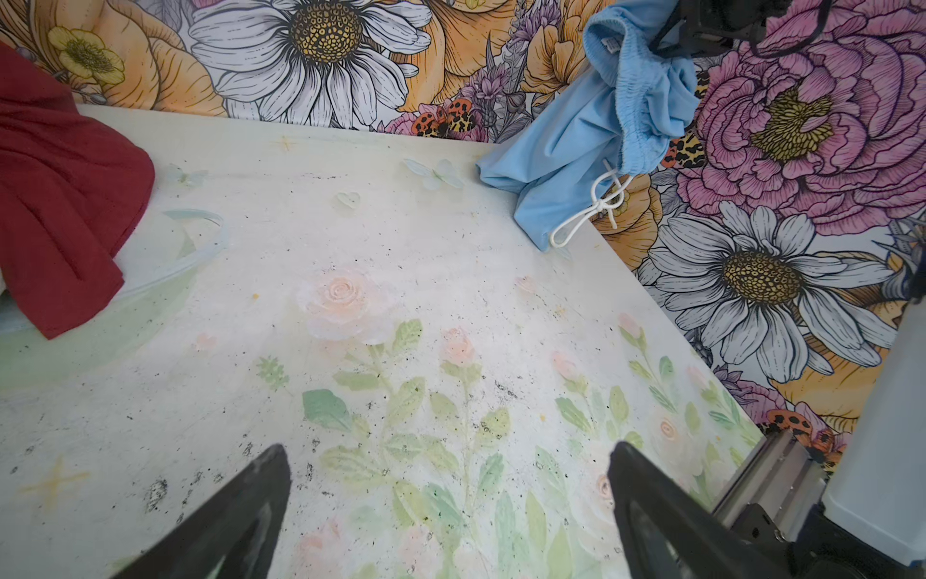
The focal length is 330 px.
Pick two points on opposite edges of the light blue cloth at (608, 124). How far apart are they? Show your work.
True span ~ 17.9 cm
Endpoints: (565, 90), (657, 163)
Span in the image = sqrt((657 - 565)**2 + (163 - 90)**2) = 117 px
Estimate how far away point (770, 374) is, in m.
0.564
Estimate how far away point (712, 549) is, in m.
0.061
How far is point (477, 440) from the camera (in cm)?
34.3
